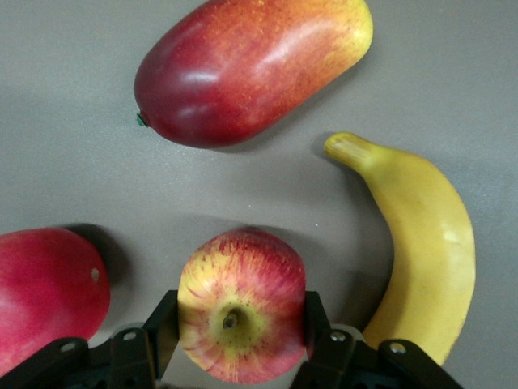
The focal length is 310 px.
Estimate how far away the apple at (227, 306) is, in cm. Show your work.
Real size ≈ 5.7 cm
Edges: (178, 307), (303, 305)
Size in the image = √((303 - 178)² + (307 - 305)²) = 125 px
Depth = focal length · real size / size in the image = 310 · 5.7 / 125 = 14.1 cm
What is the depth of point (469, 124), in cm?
18.5
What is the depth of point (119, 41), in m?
0.190
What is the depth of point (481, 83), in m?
0.181
